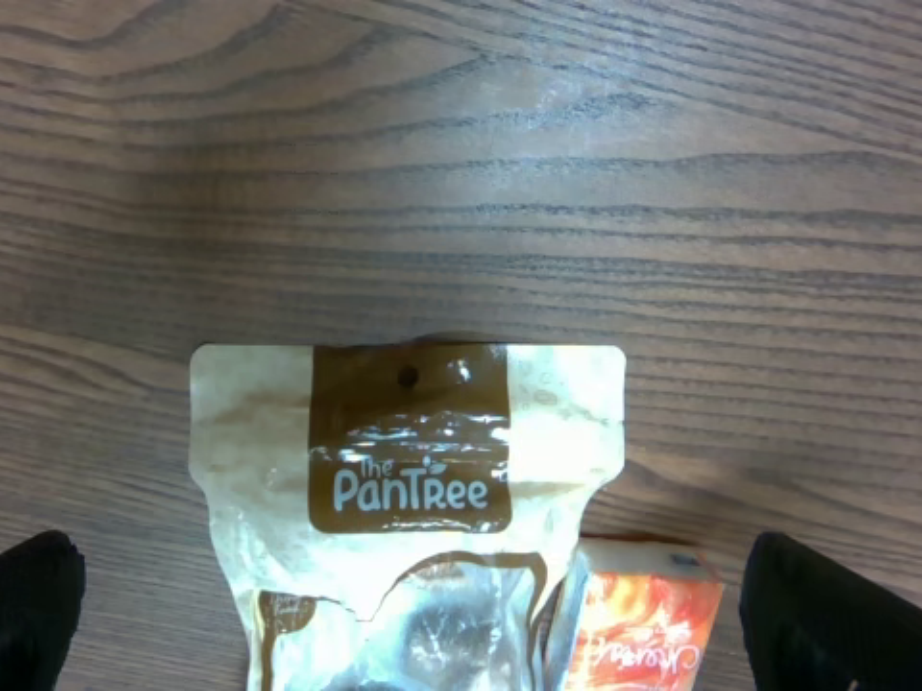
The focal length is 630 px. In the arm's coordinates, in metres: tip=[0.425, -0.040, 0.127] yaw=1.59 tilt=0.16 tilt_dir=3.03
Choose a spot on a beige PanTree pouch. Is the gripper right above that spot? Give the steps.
Beige PanTree pouch: at (402, 463)
Where the gripper would land: (392, 334)
Gap right in the image ≈ 0.003 m
Gap up in the image ≈ -0.039 m
Image right, in the arm's axes = (cos(yaw), sin(yaw)) = (cos(1.59), sin(1.59)) = (-0.019, 1.000)
Image up, in the arm's axes = (-sin(yaw), cos(yaw)) = (-1.000, -0.019)
Move = gap right × image right + gap up × image up = 0.003 × (-0.019, 1.000) + (-0.039) × (-1.000, -0.019) = (0.039, 0.004) m
Target = tip + move = (0.425, -0.040) + (0.039, 0.004) = (0.464, -0.036) m
Length of the move = √(0.039² + 0.004²) = 0.039 m
Lined up (within 0.02 m)? 0.039 ≥ 0.02, so no
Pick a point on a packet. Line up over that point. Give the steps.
Packet: at (640, 588)
Where the gripper would land: (392, 334)
Gap right in the image ≈ 0.090 m
Gap up in the image ≈ -0.090 m
Image right, in the arm's axes = (cos(yaw), sin(yaw)) = (cos(1.59), sin(1.59)) = (-0.019, 1.000)
Image up, in the arm's axes = (-sin(yaw), cos(yaw)) = (-1.000, -0.019)
Move = gap right × image right + gap up × image up = 0.090 × (-0.019, 1.000) + (-0.090) × (-1.000, -0.019) = (0.088, 0.092) m
Target = tip + move = (0.425, -0.040) + (0.088, 0.092) = (0.513, 0.052) m
Length of the move = √(0.088² + 0.092²) = 0.127 m
Already lined up (within 0.02 m)? 0.127 ≥ 0.02, so no
